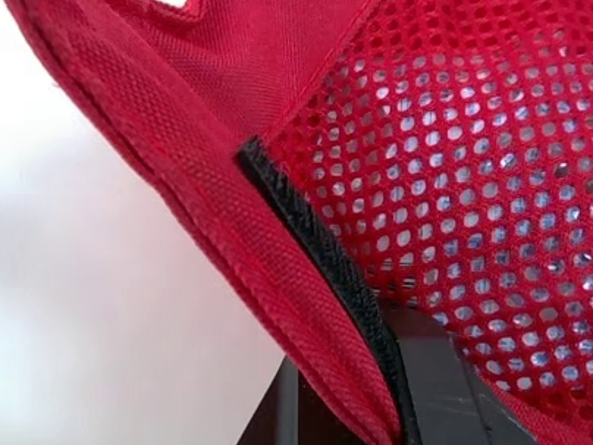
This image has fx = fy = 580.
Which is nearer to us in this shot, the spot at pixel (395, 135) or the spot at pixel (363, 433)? The spot at pixel (363, 433).
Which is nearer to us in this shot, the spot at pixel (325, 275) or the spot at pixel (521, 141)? The spot at pixel (325, 275).
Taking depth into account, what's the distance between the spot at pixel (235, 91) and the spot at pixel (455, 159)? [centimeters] 3.9 cm.
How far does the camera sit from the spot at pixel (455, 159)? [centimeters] 10.0 cm.
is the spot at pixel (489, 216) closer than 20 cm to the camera Yes.
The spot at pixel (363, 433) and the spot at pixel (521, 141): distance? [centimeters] 6.3 cm.
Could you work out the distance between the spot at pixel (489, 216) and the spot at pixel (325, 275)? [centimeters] 4.3 cm.
